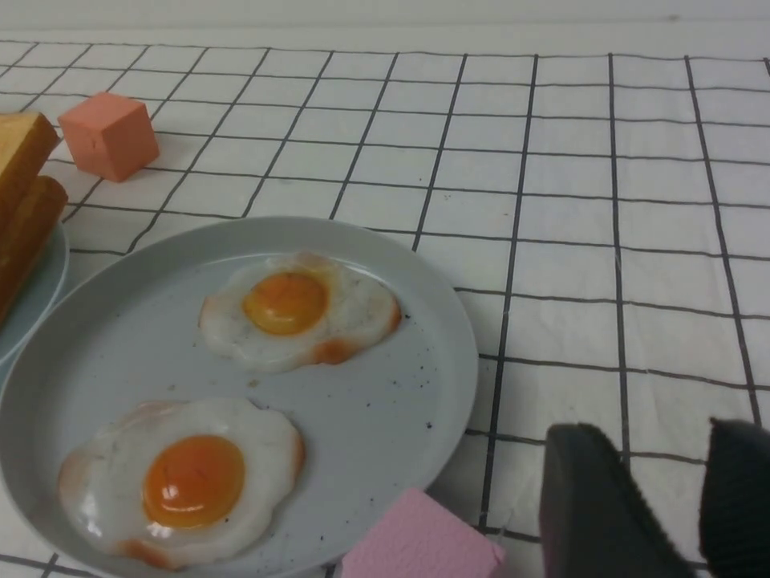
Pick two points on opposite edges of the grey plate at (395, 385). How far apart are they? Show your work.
Real span ≈ 18.1 cm
Edge pixels: (1, 397), (474, 397)
Apparent span = 474 − 1 = 473 px
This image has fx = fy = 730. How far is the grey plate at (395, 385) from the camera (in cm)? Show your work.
Distance = focal length × real span / apparent span = 730 × 18.1 / 473 = 27.9 cm
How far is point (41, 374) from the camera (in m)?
0.299
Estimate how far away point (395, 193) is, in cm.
39.4
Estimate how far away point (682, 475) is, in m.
0.255
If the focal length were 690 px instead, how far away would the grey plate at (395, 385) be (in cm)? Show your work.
Distance = focal length × real span / apparent span = 690 × 18.1 / 473 = 26.4 cm
